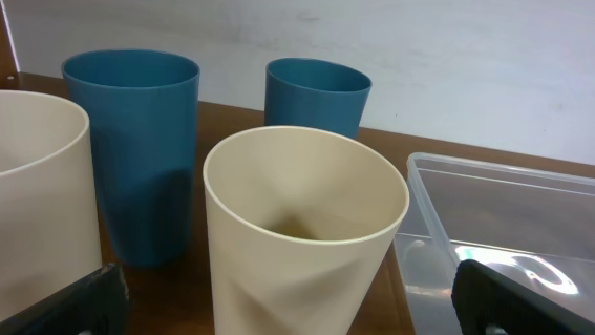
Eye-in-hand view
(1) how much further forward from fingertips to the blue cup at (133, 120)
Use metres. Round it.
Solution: Roughly 0.14 metres.
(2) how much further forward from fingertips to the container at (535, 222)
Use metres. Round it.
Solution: Roughly 0.23 metres.
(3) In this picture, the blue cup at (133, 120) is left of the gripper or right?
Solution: Left!
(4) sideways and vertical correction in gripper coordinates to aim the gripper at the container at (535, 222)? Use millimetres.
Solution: You'd move 259 millimetres to the right and 148 millimetres down.
